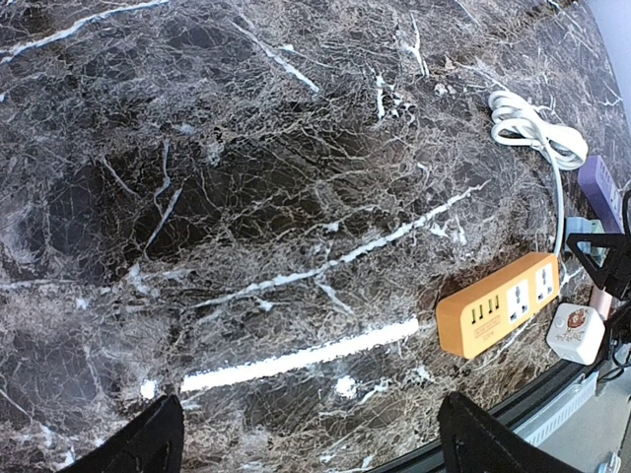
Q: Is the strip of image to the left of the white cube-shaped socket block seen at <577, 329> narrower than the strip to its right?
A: no
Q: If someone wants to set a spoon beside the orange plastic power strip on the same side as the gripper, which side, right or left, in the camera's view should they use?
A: left
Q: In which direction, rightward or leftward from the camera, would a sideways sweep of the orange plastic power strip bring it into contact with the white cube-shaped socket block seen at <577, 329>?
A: rightward
